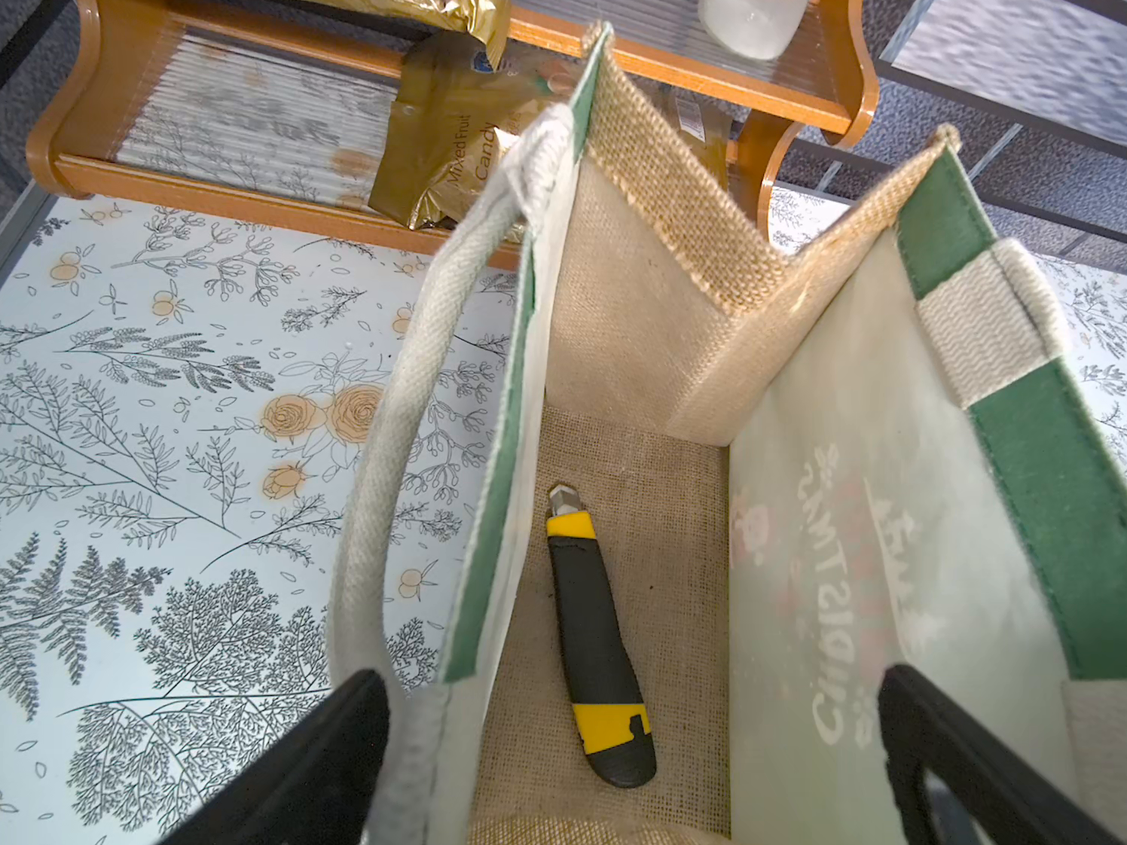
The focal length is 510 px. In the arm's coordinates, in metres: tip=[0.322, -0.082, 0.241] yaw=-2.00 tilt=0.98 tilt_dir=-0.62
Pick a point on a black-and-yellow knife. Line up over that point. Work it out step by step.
Black-and-yellow knife: pixel (612, 717)
Going straight down, the gripper lands at: (522, 687)
Error right in the image ≈ 0.049 m
Error up in the image ≈ -0.014 m
Image right, in the arm's axes = (cos(yaw), sin(yaw)) = (cos(-2.00), sin(-2.00)) = (-0.416, -0.909)
Image up, in the arm's axes = (-sin(yaw), cos(yaw)) = (0.909, -0.416)
Move = error right * image right + error up * image up = 0.049 * (-0.416, -0.909) + (-0.014) * (0.909, -0.416) = (-0.033, -0.039) m
Target = tip + move = (0.322, -0.082) + (-0.033, -0.039) = (0.289, -0.121) m
Distance to move = sqrt((-0.033)^2 + (-0.039)^2) = 0.051 m
Lined up before the move (within 0.02 m)? 0.051 >= 0.02, so no
